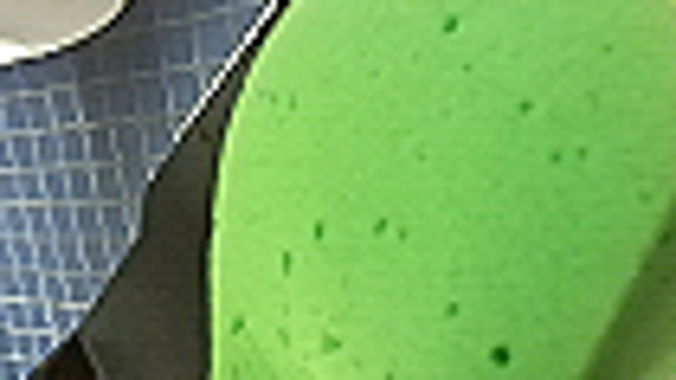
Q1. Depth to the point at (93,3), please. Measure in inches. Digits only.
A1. 25.9

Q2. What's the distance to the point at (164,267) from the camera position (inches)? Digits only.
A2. 15.6

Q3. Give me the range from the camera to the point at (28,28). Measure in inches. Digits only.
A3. 25.8

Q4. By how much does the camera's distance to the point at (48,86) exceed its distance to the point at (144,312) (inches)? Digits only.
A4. 13.6

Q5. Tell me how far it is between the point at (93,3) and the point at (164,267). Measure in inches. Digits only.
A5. 16.0

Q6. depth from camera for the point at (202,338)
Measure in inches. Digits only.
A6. 14.9

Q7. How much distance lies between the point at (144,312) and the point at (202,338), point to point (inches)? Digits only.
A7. 2.7

